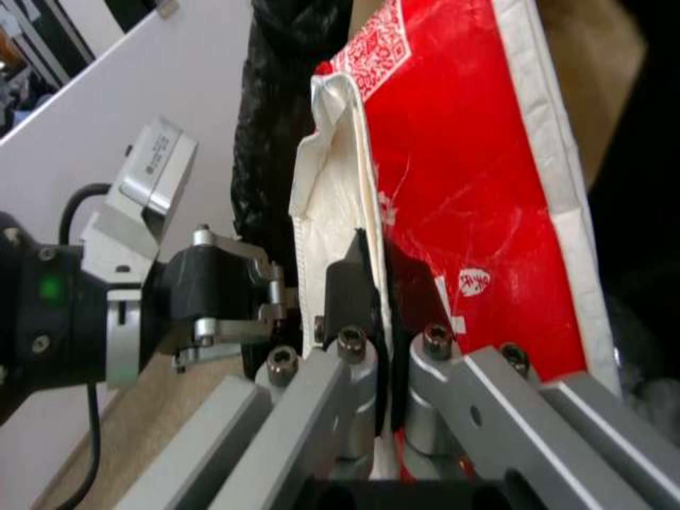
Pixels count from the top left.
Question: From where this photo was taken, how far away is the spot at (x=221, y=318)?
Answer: About 160 mm from the camera.

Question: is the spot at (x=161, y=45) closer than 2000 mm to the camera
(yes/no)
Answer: Yes.

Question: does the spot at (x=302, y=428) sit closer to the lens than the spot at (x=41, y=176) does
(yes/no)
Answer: Yes.

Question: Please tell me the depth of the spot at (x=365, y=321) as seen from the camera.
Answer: It's roughly 97 mm from the lens.

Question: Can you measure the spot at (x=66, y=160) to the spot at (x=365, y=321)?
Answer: Estimated: 727 mm.

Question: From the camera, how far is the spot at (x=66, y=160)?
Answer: About 609 mm from the camera.

